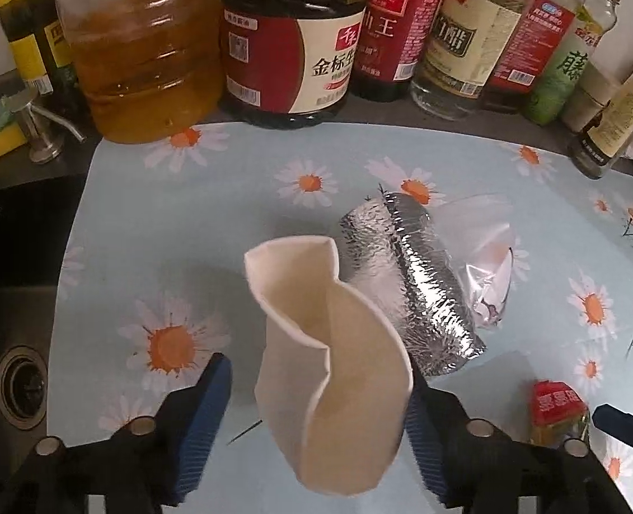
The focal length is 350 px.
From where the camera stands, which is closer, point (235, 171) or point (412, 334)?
point (412, 334)

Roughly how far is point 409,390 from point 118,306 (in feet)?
0.54

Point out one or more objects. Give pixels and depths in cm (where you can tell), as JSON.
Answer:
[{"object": "clear plastic bag", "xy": [487, 248]}, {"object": "daisy tablecloth", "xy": [179, 225], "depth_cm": 20.4}, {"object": "crumpled white paper cup", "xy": [331, 382], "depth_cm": 9.8}, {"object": "silver foil wrapper", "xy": [415, 287], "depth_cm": 14.1}]

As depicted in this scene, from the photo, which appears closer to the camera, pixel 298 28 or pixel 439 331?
pixel 439 331

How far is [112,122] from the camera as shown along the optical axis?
213 mm

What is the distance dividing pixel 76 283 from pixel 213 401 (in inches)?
5.89

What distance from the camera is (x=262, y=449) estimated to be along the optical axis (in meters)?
0.15

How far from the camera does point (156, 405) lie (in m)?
0.15

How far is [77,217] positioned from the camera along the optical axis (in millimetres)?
196

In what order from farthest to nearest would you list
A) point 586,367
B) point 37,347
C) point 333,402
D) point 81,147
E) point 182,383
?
point 37,347 → point 81,147 → point 586,367 → point 182,383 → point 333,402

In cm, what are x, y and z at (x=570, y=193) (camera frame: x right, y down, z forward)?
(24.7, -6.5, 26.7)

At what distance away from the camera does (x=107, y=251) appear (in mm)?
189

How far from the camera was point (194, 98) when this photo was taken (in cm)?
23.0

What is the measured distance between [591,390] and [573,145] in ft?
0.84

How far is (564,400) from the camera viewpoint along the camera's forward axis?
161mm

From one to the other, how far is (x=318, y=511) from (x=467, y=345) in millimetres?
111

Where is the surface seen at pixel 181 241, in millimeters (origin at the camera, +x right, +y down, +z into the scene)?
(-82, -10, 199)

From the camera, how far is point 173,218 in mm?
205
